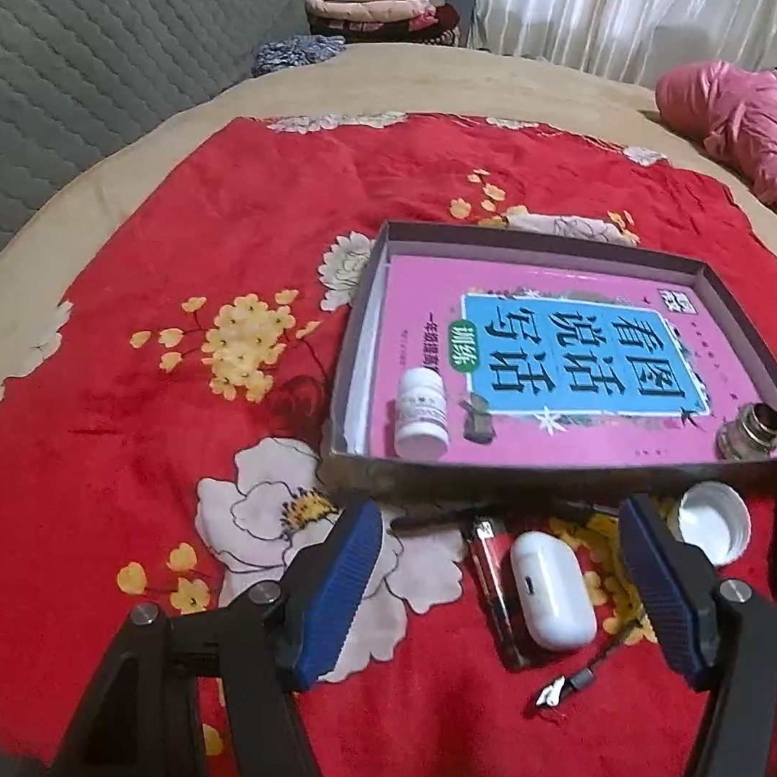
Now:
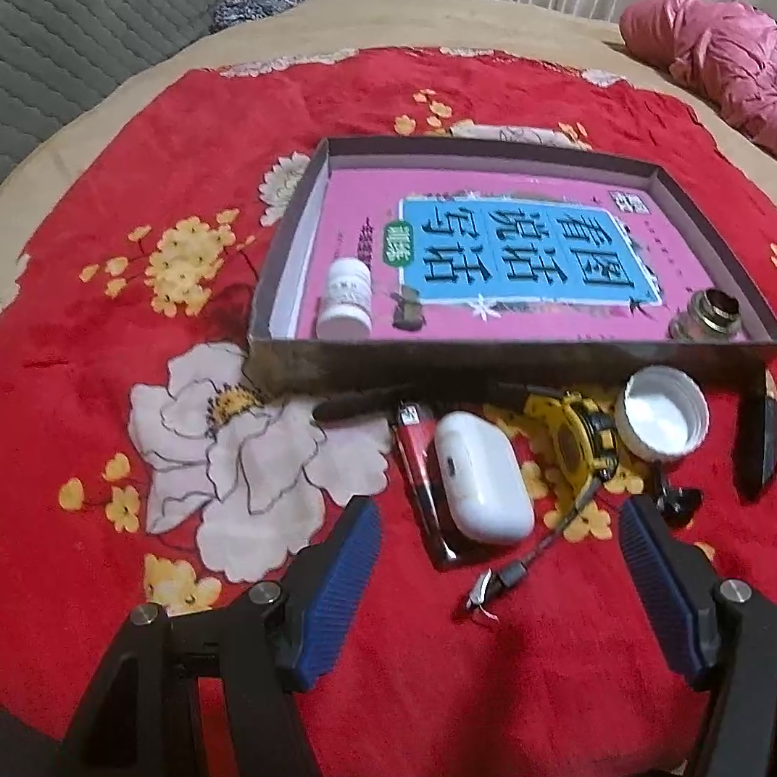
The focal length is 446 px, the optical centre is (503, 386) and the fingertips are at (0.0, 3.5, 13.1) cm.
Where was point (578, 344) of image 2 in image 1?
[639, 465]
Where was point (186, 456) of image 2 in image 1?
[264, 561]
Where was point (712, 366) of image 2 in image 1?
[755, 478]
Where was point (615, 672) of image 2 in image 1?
[662, 758]
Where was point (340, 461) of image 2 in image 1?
[417, 571]
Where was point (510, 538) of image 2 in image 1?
[577, 645]
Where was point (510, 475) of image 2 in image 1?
[576, 585]
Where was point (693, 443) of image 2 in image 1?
[735, 552]
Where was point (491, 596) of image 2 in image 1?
[562, 698]
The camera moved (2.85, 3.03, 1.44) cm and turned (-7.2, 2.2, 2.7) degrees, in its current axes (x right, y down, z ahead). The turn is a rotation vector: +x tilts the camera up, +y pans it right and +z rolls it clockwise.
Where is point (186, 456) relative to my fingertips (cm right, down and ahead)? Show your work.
Same point in image 1: (264, 561)
Lens distortion: too large to triangulate
Depth by eye: about 16.0 cm
Right of the camera: about -14.1 cm
Down from the camera: about 3.1 cm
From the fingertips = (right, down, depth) - fingertips = (-14.1, 3.1, 16.0) - (0.0, 3.5, 13.1) = (-14.1, -0.4, 2.9) cm
Between the fingers? no
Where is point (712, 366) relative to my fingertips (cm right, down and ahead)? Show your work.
Same point in image 1: (755, 478)
Lens distortion: too large to triangulate
Depth by eye: about 24.0 cm
Right of the camera: about 12.3 cm
Down from the camera: about -1.2 cm
From the fingertips = (right, down, depth) - fingertips = (12.3, -1.2, 24.0) - (0.0, 3.5, 13.1) = (12.3, -4.7, 10.9) cm
Between the fingers? no
